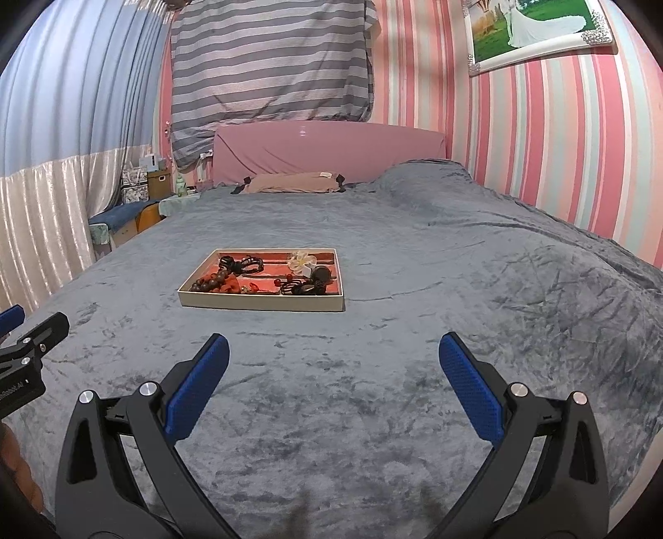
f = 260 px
lens-to-pixel (486,128) distance ... 1361 mm
measured depth of pixel (139,265) ... 611 mm
pixel (486,128) distance from pixel (258,182) ... 1714 mm
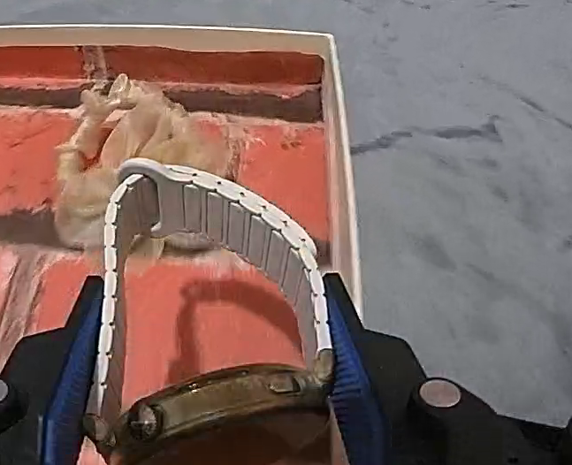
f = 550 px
lens-to-pixel (499,322) distance ... 209 mm
measured depth of pixel (255,179) ... 238 mm
pixel (5,308) distance from pixel (263,423) ... 142 mm
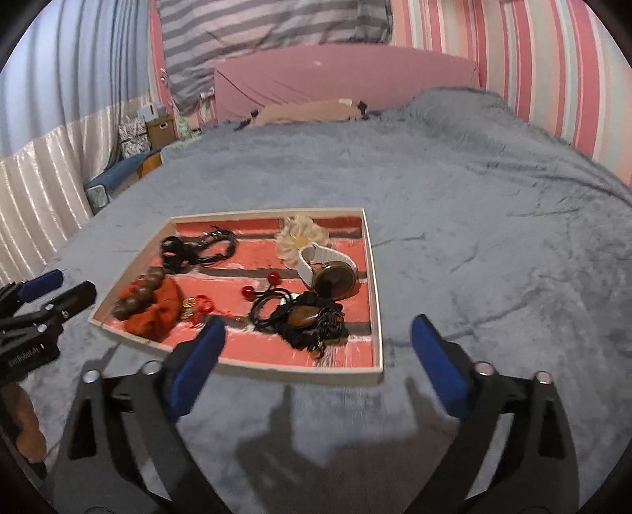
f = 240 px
lens-to-pixel (181,146) distance ... 1513 mm
measured depth of pixel (222,422) ... 153 mm
pixel (429,189) distance from pixel (300,397) ... 453 mm
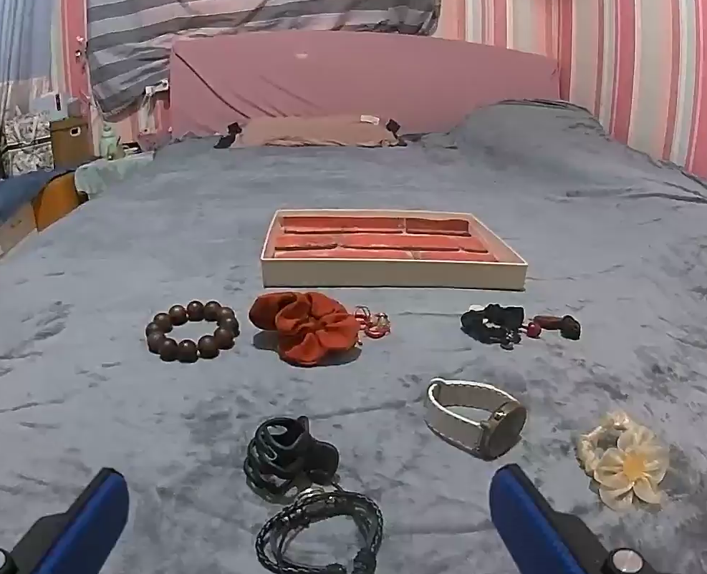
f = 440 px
lens-to-pixel (326,533) distance ... 224 mm
measured depth of pixel (223,550) ... 204 mm
pixel (590,397) distance from pixel (367,139) ... 1684 mm
